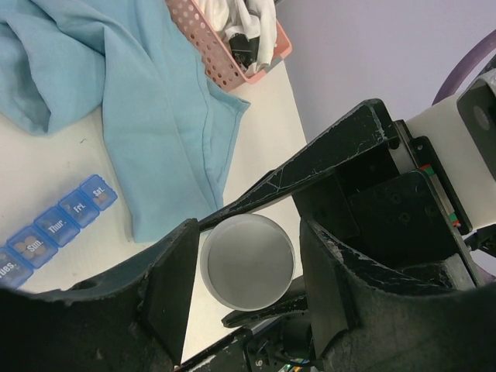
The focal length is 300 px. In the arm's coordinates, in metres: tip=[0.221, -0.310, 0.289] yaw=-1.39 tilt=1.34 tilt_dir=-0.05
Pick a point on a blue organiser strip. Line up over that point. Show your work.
Blue organiser strip: at (36, 243)
Going straight down, the gripper lands at: (247, 224)
Error right in the picture ≈ -0.043 m
Error up in the picture ≈ 0.020 m (measured in the arm's xy plane; from this camera angle, the point appears below the landing spot)
Picture right, in the arm's axes = (cos(yaw), sin(yaw)) = (cos(-1.39), sin(-1.39)) = (0.180, -0.984)
Picture up, in the arm's axes = (-sin(yaw), cos(yaw)) = (0.984, 0.180)
Move = error right * picture right + error up * picture up = -0.043 * (0.180, -0.984) + 0.020 * (0.984, 0.180) = (0.012, 0.046) m
New position = tip + move = (0.221, -0.310) + (0.012, 0.046) = (0.233, -0.264) m
Length of the move = sqrt(0.012^2 + 0.046^2) = 0.048 m
Lined up before moving (within 0.02 m)? 0.048 >= 0.02, so no
